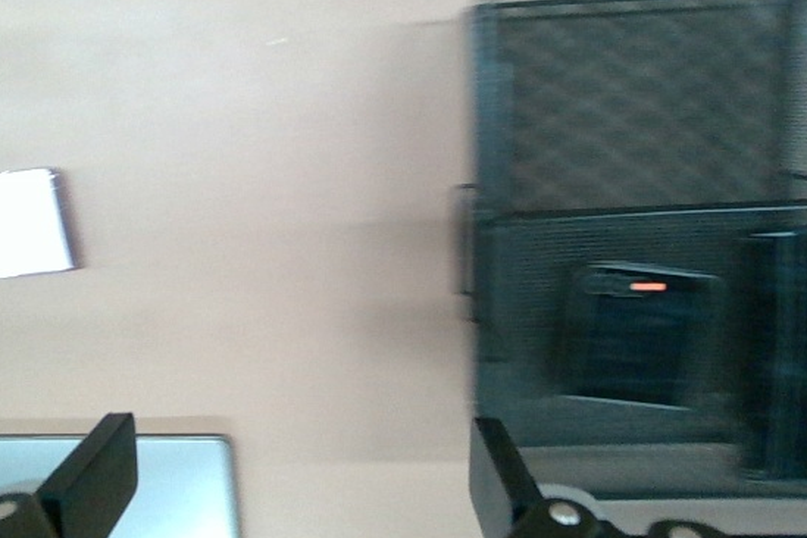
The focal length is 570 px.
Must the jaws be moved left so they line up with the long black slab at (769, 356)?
No.
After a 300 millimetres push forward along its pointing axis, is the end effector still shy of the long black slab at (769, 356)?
No.
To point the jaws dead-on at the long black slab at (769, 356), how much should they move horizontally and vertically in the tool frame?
256 millimetres right and 35 millimetres down.
